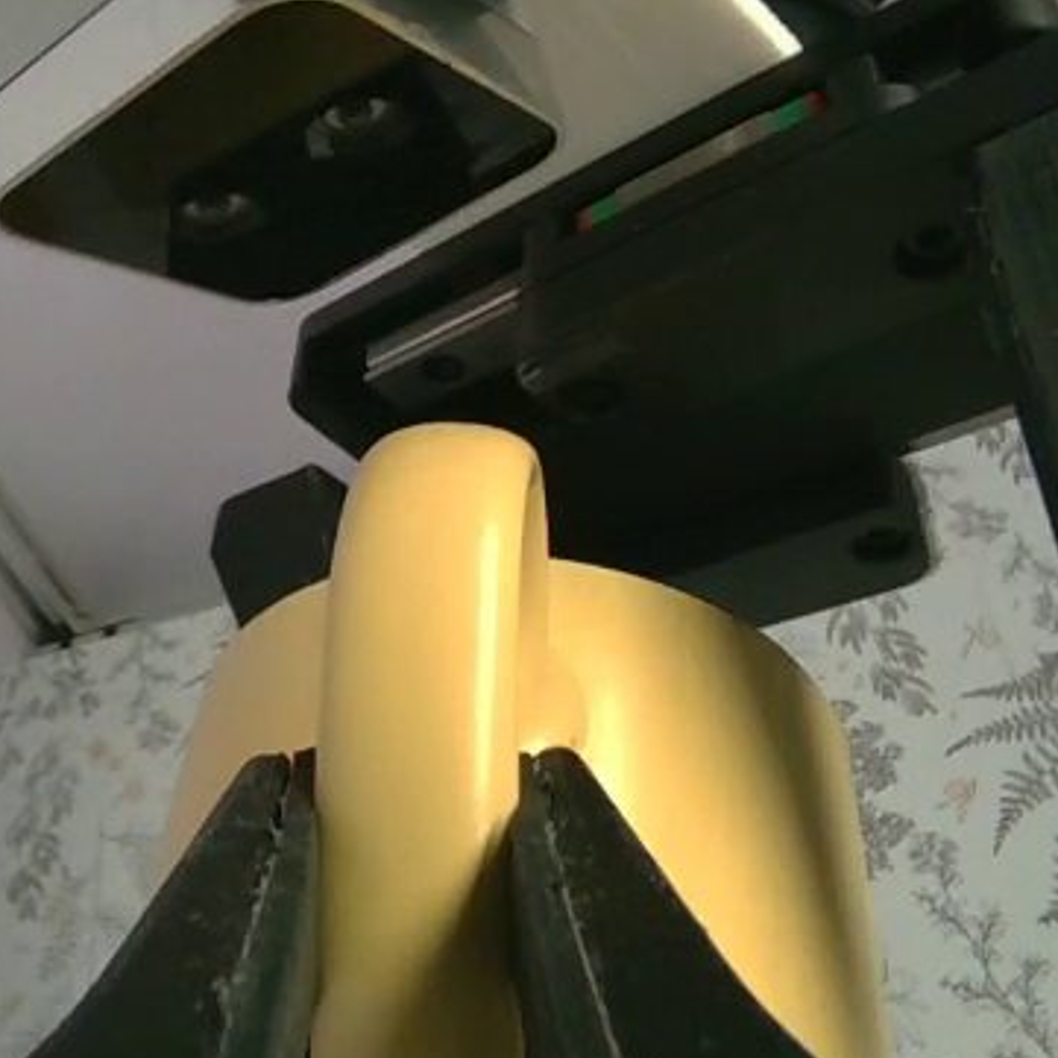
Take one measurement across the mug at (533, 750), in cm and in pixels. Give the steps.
True span ≈ 6.7 cm
Edges: (189, 750), (845, 750)
Span in the image = 845 - 189 = 656 px
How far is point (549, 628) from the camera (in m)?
0.107
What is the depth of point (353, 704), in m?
0.084
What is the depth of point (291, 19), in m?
0.098
